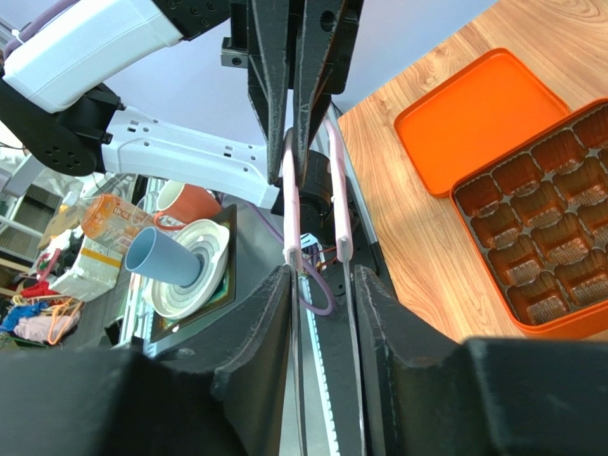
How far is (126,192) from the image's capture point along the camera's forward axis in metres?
1.275

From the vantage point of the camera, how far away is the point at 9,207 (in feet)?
12.418

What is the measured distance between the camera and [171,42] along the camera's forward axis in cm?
32.8

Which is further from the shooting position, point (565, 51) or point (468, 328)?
point (565, 51)

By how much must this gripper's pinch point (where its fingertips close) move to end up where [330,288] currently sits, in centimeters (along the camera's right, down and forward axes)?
(3.1, 6.5, 40.3)

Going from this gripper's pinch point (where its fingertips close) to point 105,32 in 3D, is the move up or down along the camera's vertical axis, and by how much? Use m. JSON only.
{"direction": "up", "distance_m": 0.171}

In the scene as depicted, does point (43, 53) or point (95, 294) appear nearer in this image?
point (43, 53)

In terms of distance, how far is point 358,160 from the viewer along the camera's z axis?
0.651 meters

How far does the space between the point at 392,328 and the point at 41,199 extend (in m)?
4.559

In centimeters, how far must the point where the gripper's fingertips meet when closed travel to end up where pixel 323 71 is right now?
13.3

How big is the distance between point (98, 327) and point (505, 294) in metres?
2.597

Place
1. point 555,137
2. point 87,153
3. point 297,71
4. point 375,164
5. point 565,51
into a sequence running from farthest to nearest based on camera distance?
point 375,164 → point 565,51 → point 87,153 → point 555,137 → point 297,71

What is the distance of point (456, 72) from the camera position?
1.979 feet

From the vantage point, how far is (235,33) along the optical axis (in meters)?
0.244

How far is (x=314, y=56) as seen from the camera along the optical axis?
19.9cm

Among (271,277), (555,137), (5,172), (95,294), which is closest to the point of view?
(271,277)

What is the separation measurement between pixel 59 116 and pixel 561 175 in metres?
0.489

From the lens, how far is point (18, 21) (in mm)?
624

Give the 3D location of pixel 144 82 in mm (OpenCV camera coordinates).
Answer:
(-281, -259, 732)

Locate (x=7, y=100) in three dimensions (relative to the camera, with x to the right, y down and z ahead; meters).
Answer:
(-0.267, -0.115, 0.377)

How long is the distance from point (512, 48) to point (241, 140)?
1.642ft

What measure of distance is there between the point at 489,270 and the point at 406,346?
0.339 meters

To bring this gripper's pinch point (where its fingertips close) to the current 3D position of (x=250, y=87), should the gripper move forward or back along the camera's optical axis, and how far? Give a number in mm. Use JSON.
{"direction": "forward", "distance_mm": 96}

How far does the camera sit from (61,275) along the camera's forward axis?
106.59 inches

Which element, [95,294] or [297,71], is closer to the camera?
[297,71]

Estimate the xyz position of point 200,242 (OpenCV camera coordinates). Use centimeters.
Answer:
(-18.6, 2.7, 74.8)

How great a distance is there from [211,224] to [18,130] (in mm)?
371
